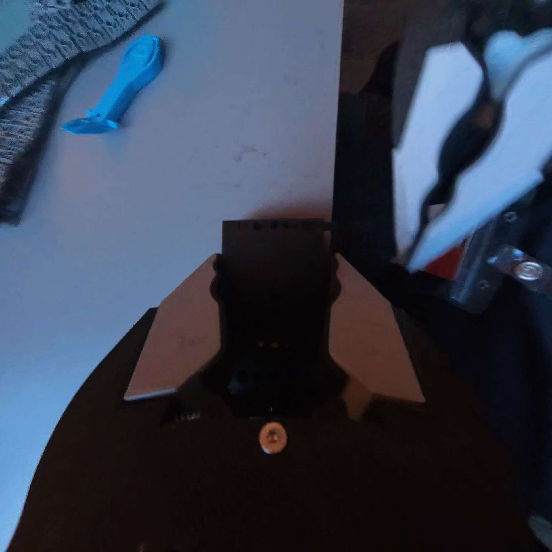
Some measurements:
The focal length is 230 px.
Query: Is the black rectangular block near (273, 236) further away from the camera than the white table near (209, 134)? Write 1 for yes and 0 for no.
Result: 0
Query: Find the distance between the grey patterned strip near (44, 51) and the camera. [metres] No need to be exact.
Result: 0.17 metres
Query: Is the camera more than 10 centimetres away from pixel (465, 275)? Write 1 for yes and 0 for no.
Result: 1
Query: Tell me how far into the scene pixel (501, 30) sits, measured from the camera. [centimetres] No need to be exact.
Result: 10 centimetres
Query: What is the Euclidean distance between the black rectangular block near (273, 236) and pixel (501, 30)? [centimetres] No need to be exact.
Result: 13 centimetres
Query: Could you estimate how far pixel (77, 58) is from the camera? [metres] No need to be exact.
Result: 0.18 metres
